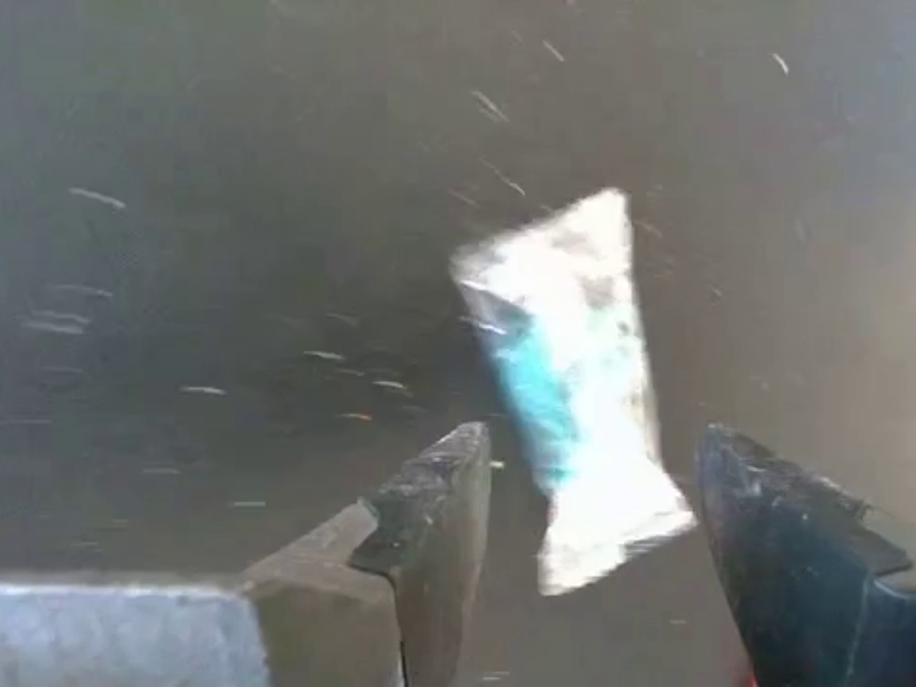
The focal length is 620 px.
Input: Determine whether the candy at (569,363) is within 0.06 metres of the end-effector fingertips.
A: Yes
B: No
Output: A: Yes
